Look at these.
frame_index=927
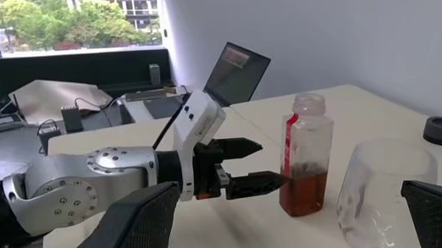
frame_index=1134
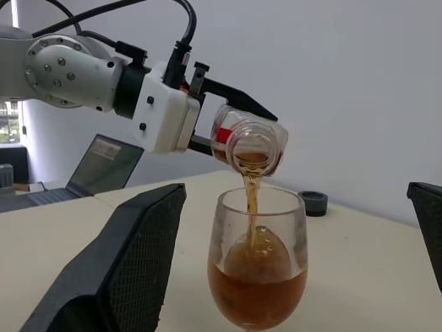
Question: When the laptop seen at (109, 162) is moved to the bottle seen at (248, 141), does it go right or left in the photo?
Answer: Right.

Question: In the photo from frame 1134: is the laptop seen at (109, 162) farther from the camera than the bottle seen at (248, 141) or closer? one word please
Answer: Farther.

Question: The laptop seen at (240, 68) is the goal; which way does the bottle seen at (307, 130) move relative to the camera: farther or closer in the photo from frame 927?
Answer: Farther.

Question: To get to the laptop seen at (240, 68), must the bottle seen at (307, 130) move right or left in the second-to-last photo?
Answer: Left.

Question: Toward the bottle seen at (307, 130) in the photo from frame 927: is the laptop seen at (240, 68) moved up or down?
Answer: Down.

